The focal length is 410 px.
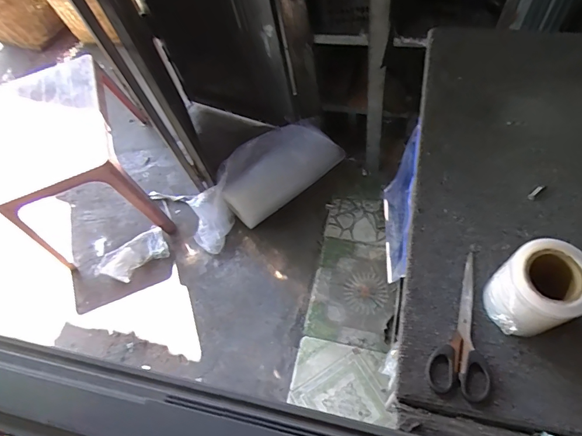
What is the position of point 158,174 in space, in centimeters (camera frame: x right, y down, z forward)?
(-58.3, -19.1, 182.8)

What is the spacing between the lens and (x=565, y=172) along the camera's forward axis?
0.554 metres

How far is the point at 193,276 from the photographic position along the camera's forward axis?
1.630 meters

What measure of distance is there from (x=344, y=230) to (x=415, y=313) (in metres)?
1.193

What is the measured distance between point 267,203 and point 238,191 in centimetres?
13.4

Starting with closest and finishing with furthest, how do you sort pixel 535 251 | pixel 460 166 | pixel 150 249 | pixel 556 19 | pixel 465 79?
pixel 535 251, pixel 460 166, pixel 465 79, pixel 556 19, pixel 150 249

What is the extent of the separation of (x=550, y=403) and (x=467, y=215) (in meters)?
0.234

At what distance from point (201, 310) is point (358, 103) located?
105.8cm

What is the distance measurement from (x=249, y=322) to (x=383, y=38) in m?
1.065

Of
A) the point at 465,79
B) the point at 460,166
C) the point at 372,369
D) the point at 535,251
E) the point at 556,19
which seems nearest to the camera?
the point at 535,251

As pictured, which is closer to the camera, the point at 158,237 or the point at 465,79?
the point at 465,79

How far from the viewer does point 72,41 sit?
178.8 centimetres

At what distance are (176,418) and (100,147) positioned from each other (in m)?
1.254

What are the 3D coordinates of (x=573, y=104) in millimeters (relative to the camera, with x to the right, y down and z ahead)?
(423, -171, 603)

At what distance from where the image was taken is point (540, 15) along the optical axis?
1113 millimetres

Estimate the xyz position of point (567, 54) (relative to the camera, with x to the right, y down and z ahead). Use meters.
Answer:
(0.448, -0.265, 0.650)

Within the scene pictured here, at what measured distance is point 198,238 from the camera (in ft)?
5.484

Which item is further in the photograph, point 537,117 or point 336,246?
point 336,246

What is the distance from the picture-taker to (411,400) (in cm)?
45.6

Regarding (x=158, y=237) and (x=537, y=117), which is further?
(x=158, y=237)

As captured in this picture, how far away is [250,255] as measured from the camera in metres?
1.689

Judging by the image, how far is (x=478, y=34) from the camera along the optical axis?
2.241 ft

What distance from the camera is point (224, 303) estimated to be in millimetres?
1584
